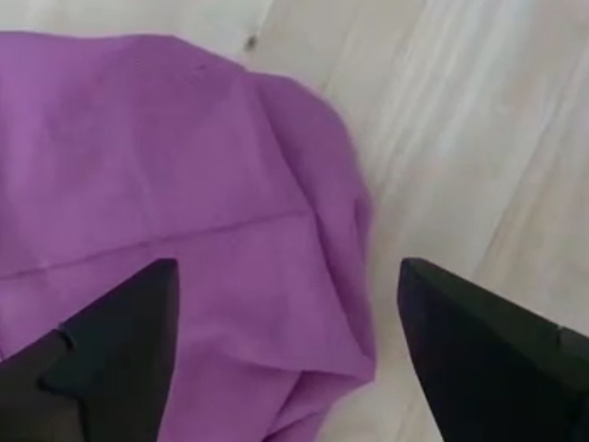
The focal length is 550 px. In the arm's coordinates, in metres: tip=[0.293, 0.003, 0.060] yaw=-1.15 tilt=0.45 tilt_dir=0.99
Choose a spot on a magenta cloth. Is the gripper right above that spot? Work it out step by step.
Magenta cloth: pixel (105, 221)
Going straight down, the gripper lands at: (324, 261)
Error right in the image ≈ -0.067 m
Error up in the image ≈ 0.011 m
Image right, in the arm's axes = (cos(yaw), sin(yaw)) = (cos(-1.15), sin(-1.15)) = (0.408, -0.913)
Image up, in the arm's axes = (-sin(yaw), cos(yaw)) = (0.913, 0.408)
Move = error right × image right + error up × image up = -0.067 × (0.408, -0.913) + 0.011 × (0.913, 0.408) = (-0.017, 0.066) m
Goal = tip + move = (0.293, 0.003) + (-0.017, 0.066) = (0.276, 0.069) m
Distance to move = √((-0.017)² + 0.066²) = 0.068 m
Lined up (within 0.02 m)? 0.068 ≥ 0.02, so no
